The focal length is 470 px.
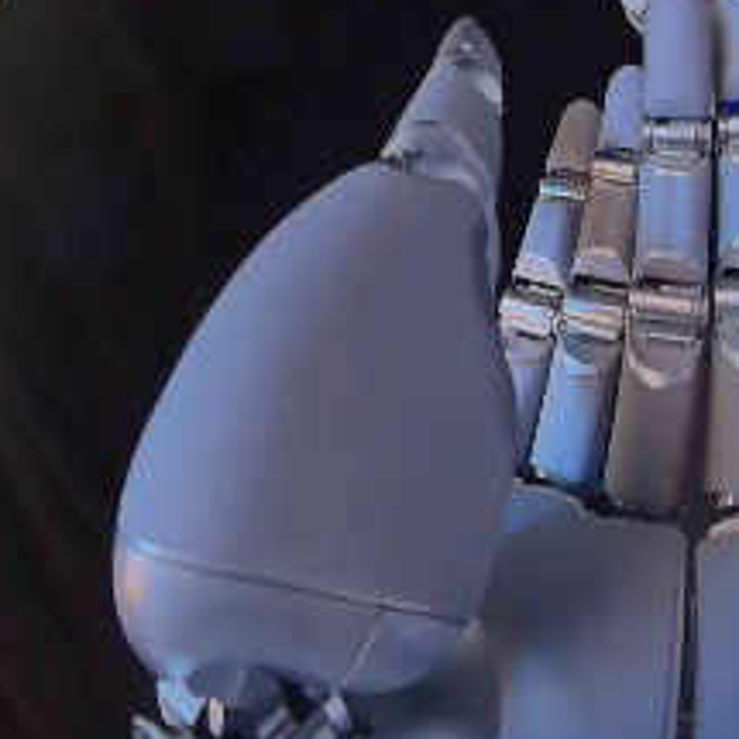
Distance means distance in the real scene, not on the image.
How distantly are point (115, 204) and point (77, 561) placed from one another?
0.49m

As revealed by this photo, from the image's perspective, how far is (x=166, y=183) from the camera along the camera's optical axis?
2.124 feet

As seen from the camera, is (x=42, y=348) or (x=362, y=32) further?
(x=42, y=348)

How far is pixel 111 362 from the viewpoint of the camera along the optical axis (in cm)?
68.8

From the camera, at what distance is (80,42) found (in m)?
0.70

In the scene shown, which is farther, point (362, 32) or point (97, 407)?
point (97, 407)

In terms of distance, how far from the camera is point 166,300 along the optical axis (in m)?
0.65

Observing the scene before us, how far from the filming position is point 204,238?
24.87 inches

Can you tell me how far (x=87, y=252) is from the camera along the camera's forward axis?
2.287 feet

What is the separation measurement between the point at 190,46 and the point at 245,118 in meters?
0.16

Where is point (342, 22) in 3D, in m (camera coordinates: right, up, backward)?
(-0.047, 0.374, -0.558)

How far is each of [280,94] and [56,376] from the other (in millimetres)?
544

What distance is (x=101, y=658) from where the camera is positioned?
727 mm

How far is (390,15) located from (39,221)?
2.276ft

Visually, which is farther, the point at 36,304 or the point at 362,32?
the point at 36,304

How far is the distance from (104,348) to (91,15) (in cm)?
50.9

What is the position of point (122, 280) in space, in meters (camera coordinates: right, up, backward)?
(-0.389, 0.091, -0.677)

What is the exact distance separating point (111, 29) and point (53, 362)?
48.2 centimetres

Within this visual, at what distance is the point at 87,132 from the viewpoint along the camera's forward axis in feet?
2.28

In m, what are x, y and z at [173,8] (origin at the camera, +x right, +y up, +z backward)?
(-0.347, 0.453, -0.639)

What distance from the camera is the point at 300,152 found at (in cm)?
58.5
